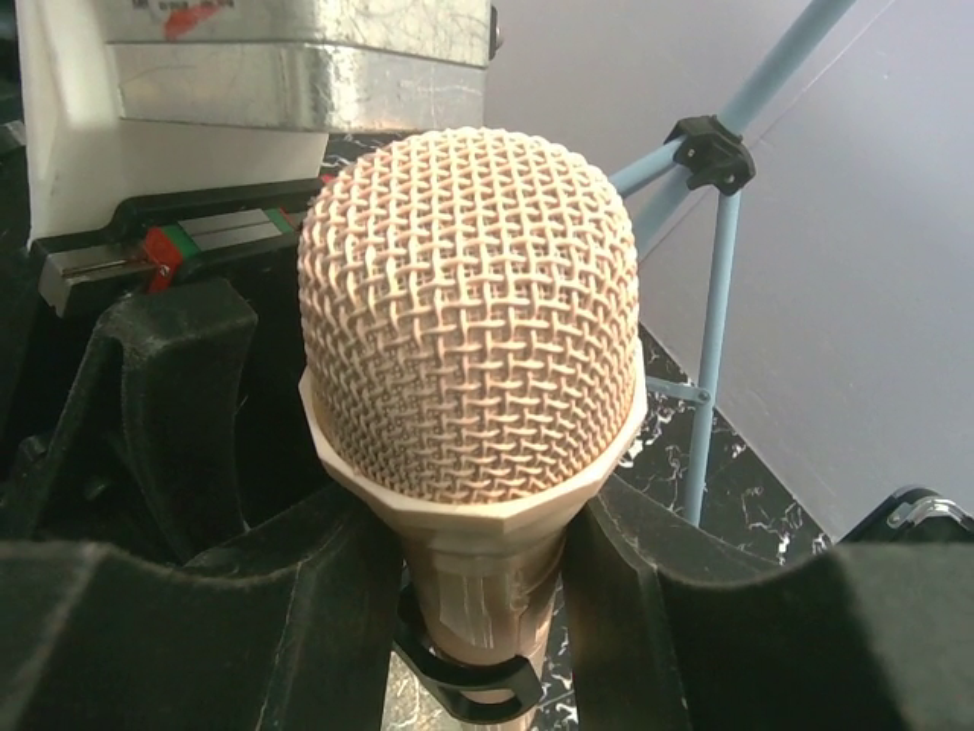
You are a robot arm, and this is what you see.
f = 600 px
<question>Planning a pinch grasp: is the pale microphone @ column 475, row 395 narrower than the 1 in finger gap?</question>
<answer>No</answer>
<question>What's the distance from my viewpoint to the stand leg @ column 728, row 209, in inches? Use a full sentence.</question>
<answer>The stand leg @ column 728, row 209 lies at roughly 15.4 in from the camera.</answer>
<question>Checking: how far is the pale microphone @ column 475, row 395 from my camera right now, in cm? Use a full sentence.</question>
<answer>The pale microphone @ column 475, row 395 appears at a camera distance of 7.2 cm.</answer>
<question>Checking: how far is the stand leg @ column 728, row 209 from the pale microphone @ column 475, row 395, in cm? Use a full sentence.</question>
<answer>The stand leg @ column 728, row 209 and the pale microphone @ column 475, row 395 sit about 37.4 cm from each other.</answer>
